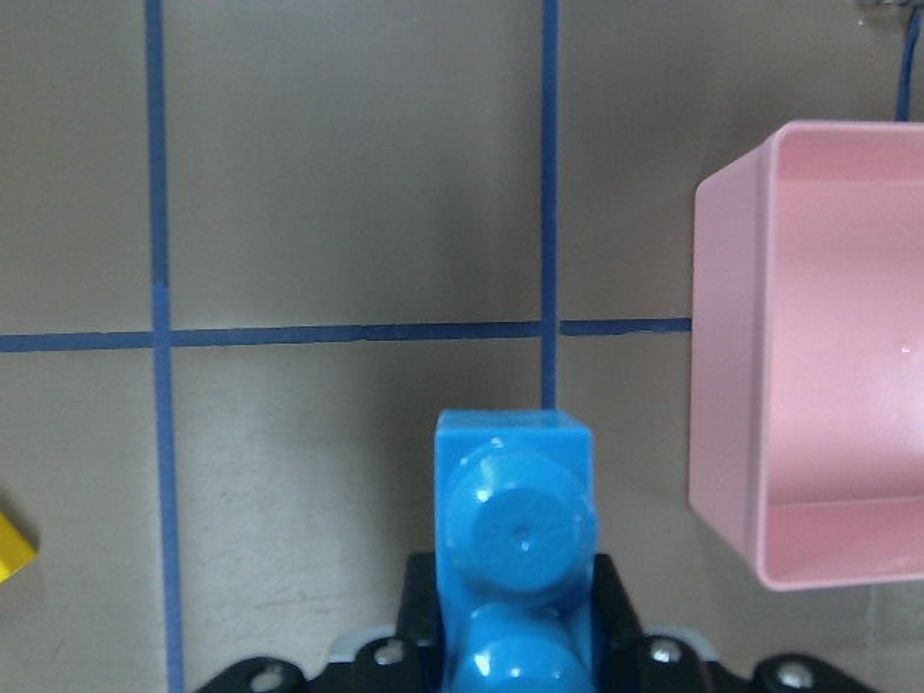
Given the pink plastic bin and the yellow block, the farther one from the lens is the pink plastic bin.
